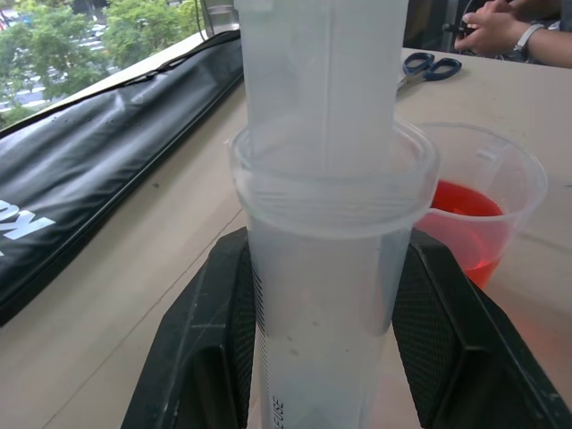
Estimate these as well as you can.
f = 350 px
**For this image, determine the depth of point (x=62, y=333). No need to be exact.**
The range from the camera to point (x=62, y=333) is 24 centimeters.

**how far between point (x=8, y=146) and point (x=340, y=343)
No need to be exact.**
Measured point to point, point (x=8, y=146) and point (x=340, y=343) are 41 centimeters apart.

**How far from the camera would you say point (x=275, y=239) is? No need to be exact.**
In this image, the depth of point (x=275, y=239) is roughly 7 centimeters.

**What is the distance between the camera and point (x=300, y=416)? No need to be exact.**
The camera sees point (x=300, y=416) at a depth of 10 centimeters.

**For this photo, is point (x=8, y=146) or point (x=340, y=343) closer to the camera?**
Of point (x=8, y=146) and point (x=340, y=343), nearest the camera position is point (x=340, y=343).

